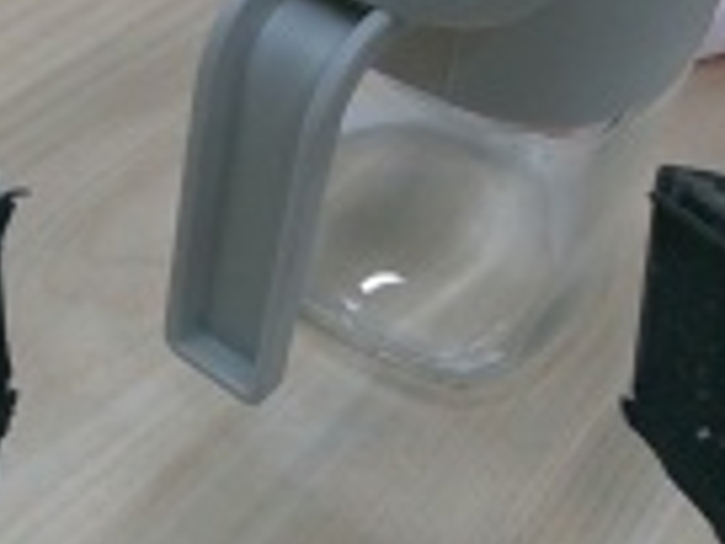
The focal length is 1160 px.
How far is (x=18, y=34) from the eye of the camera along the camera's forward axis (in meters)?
0.292

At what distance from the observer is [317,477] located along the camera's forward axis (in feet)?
0.703

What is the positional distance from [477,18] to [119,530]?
4.30 inches

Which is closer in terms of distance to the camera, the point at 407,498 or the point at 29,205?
the point at 407,498

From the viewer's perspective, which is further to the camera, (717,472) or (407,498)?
(407,498)

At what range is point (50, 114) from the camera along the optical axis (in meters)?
0.271

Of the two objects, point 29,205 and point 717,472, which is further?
point 29,205

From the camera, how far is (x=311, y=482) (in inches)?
8.38

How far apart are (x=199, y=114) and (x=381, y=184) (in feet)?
0.356

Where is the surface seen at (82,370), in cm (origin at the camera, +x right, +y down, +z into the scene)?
(-5.5, 1.9, 22.2)

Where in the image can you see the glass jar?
(439, 248)

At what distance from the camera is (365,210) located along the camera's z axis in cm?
26.4

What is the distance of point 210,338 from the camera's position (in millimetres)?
196

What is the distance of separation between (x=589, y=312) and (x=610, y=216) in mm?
32

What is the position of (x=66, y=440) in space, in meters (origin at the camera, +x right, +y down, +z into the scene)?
(-0.055, 0.031, 0.211)

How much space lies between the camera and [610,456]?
0.228 meters

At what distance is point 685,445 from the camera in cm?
10.1

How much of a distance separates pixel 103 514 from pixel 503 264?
0.104 m
